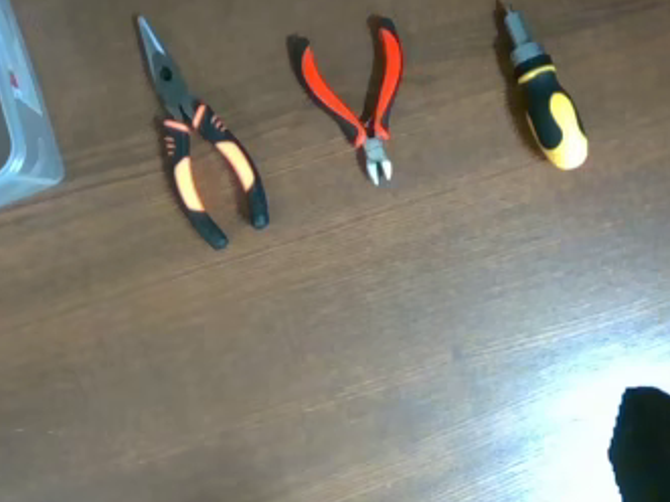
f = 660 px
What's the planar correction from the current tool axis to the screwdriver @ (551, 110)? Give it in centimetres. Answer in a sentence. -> The sideways and vertical offset from the gripper's axis to the screwdriver @ (551, 110) is 16.3 cm to the right and 6.5 cm down.
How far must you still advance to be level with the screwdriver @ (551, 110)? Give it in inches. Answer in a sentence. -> The forward distance from the fingertips along the approach axis to the screwdriver @ (551, 110) is 13.2 in.
